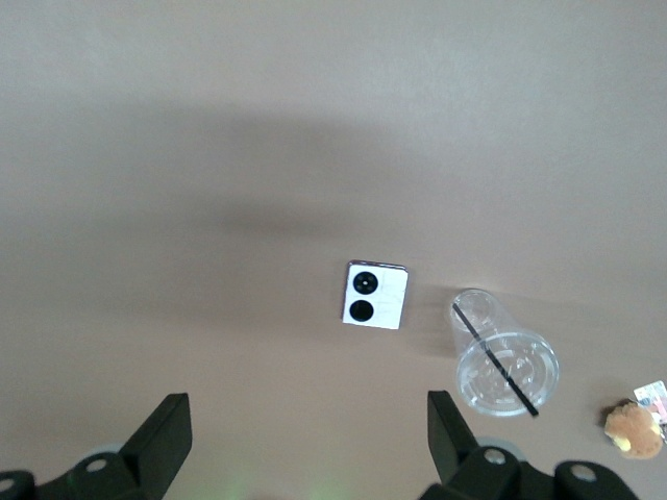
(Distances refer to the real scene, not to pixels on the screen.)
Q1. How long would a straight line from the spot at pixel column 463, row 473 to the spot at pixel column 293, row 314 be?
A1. roughly 0.458 metres

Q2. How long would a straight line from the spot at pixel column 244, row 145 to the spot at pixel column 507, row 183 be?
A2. roughly 0.310 metres

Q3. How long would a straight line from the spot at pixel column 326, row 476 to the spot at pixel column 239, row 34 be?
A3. roughly 0.639 metres

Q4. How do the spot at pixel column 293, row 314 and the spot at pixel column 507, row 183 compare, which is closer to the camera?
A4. It looks like the spot at pixel column 507, row 183 is nearer.

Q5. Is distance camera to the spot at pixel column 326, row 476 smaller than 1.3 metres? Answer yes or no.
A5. Yes

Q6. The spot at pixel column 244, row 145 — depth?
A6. The camera is 0.475 metres from the spot at pixel column 244, row 145.

